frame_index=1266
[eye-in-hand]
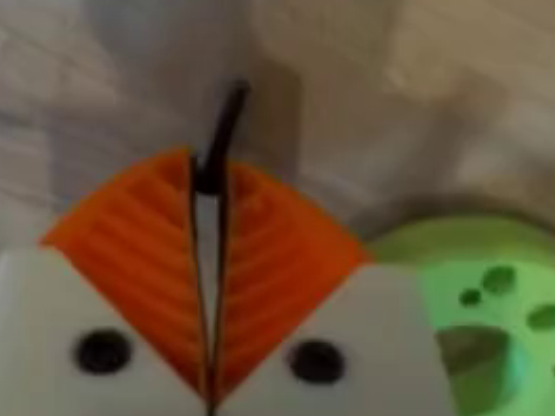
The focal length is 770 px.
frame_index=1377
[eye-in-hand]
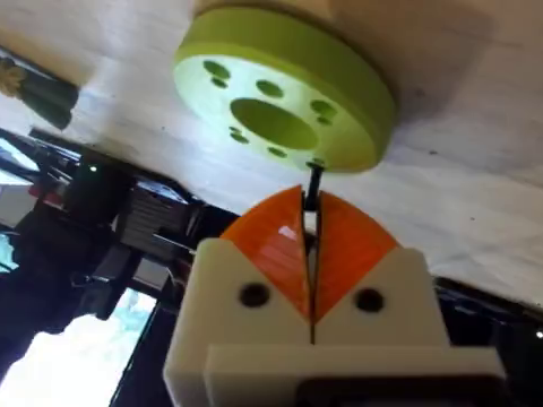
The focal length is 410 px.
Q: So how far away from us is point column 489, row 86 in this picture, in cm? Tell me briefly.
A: It's roughly 12cm from the lens.
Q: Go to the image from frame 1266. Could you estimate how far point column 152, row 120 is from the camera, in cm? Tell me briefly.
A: Estimated at 20cm.
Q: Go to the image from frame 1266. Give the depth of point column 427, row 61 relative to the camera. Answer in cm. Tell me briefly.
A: The camera is 19cm from point column 427, row 61.
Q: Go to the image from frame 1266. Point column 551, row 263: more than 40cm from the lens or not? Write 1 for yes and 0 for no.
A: 0
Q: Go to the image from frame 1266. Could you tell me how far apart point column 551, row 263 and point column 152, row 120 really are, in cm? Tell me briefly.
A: Approximately 11cm.
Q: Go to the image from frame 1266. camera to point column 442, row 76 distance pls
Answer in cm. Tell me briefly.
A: I'd estimate 20cm.
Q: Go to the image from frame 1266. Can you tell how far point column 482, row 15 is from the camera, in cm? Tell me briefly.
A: 19cm, roughly.
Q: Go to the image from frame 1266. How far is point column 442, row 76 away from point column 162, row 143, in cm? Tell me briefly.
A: Around 7cm.
